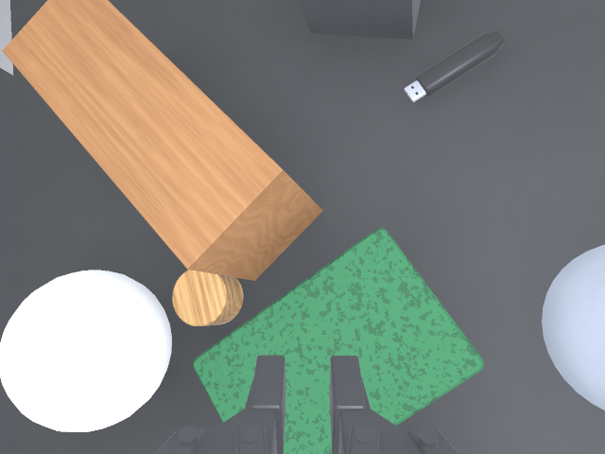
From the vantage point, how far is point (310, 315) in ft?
0.601

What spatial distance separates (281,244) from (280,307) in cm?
3.2

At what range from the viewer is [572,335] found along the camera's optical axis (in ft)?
0.485

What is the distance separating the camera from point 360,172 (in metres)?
0.214

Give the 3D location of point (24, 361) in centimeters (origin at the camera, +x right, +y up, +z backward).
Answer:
(-10.1, -4.9, -16.4)

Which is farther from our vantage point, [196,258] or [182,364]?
[182,364]

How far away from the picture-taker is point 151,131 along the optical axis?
168 millimetres

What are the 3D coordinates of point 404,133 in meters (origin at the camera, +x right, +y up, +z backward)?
(0.047, 0.044, -0.212)

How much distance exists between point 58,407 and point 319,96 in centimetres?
17.4

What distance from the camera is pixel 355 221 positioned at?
211mm

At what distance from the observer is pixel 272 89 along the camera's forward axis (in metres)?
0.234

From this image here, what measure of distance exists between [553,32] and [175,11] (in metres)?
0.195

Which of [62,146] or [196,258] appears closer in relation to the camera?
[196,258]

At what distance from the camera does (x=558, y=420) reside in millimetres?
177

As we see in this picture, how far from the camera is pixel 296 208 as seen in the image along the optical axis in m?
0.188

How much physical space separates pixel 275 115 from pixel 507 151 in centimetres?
11.1

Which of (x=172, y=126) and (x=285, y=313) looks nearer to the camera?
(x=172, y=126)
